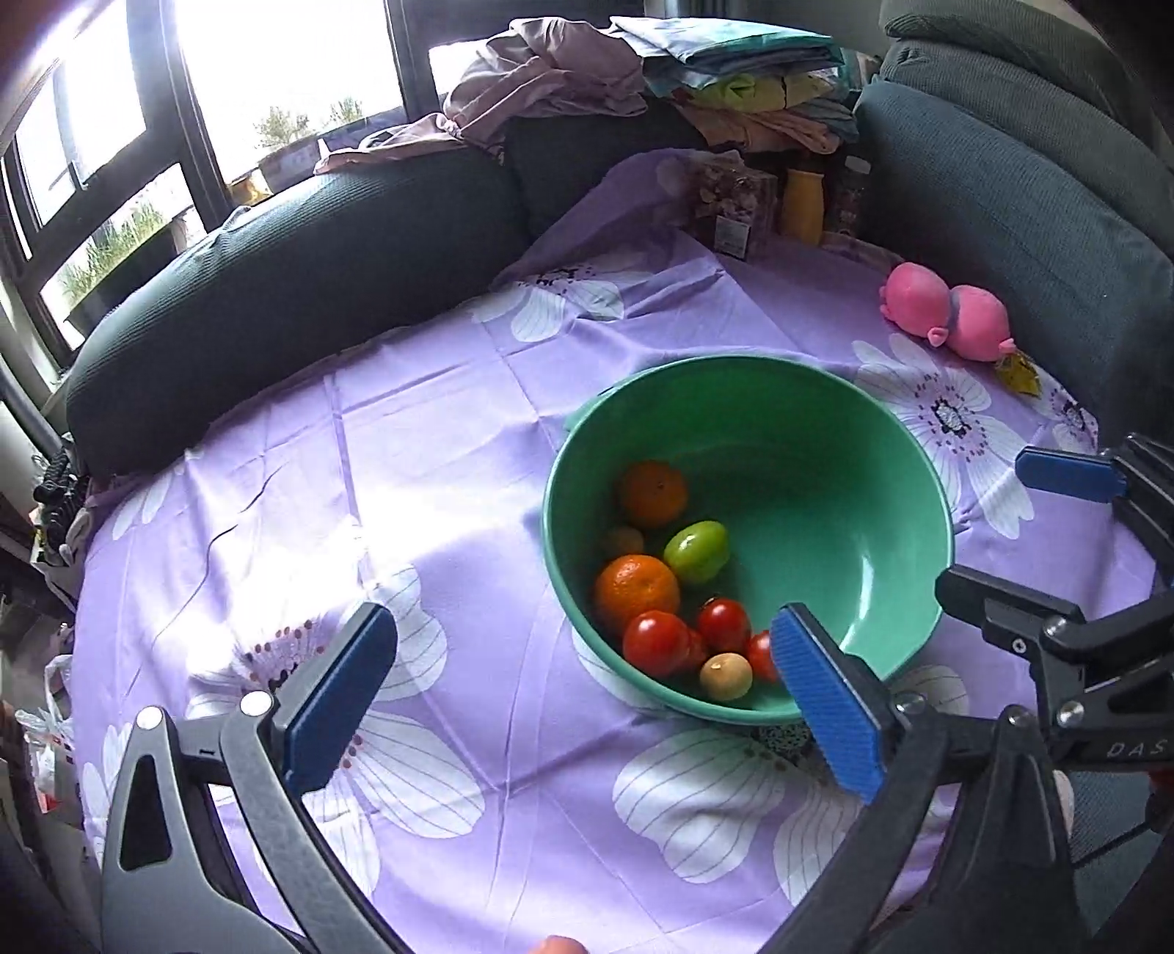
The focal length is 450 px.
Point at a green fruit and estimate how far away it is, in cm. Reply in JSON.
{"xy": [695, 551], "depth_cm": 23.4}
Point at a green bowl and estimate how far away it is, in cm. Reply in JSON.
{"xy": [843, 410], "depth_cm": 23.5}
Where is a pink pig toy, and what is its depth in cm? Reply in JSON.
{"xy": [946, 312], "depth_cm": 35.9}
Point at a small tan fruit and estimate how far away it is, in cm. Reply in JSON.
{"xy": [726, 676], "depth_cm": 19.8}
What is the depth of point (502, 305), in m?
0.460
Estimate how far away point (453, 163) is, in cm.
43.1
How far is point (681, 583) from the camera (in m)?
0.235
